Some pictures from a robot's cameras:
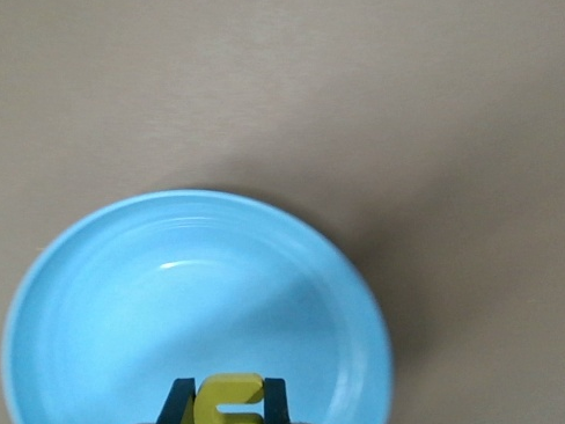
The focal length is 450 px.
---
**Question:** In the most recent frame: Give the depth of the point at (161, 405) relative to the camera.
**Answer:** 24.3 cm, roughly.

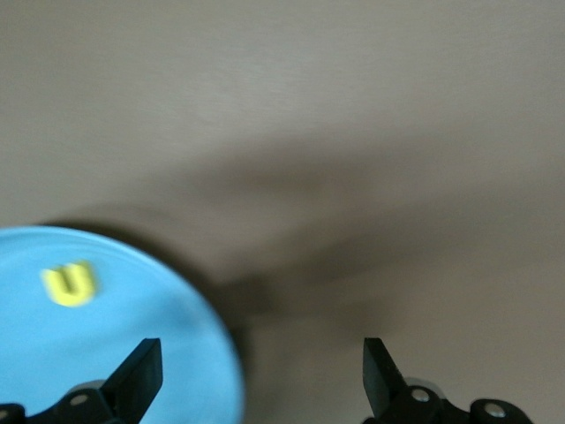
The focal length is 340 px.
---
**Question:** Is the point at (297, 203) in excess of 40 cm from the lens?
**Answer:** no

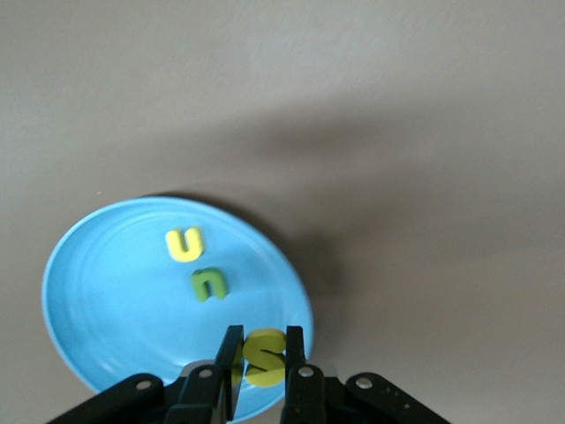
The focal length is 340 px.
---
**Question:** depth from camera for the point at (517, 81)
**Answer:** Close to 20.1 cm.

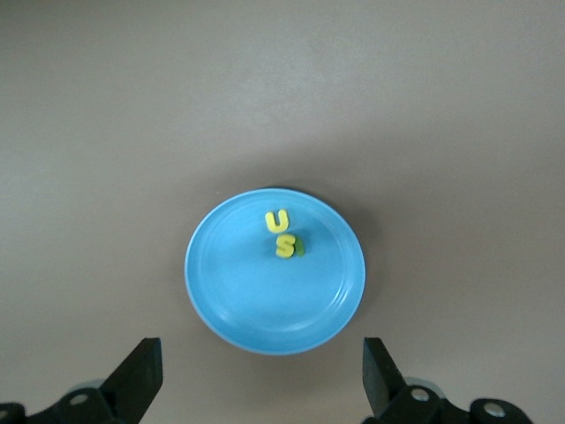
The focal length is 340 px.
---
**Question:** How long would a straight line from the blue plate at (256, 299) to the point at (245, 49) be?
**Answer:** I get 27.2 cm.

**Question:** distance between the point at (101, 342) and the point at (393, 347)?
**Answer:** I'd say 36.9 cm.

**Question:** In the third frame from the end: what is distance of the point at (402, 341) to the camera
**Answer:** About 21.9 cm.

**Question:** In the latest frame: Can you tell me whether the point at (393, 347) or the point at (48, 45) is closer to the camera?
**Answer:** That would be the point at (48, 45).

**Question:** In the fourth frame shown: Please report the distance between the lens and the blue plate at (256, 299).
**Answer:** It's roughly 40.3 cm from the lens.

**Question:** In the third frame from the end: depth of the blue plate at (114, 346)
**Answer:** It's 21.0 cm away.

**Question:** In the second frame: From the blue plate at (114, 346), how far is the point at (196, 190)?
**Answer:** Straight line: 11.0 cm.

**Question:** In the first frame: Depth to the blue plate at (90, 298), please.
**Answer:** Maybe 23.3 cm.

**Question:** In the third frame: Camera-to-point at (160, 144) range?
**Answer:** I'd estimate 22.9 cm.

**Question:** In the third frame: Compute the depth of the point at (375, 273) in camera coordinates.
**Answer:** 25.0 cm from the camera.

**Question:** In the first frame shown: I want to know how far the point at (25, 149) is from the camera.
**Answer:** That's 22.8 cm.

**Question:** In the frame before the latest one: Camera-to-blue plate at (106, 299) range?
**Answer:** Roughly 26.7 cm.

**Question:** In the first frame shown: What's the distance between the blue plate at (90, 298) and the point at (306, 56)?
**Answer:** Approximately 16.8 cm.

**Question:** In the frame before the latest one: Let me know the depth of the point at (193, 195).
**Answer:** Its depth is about 23.9 cm.

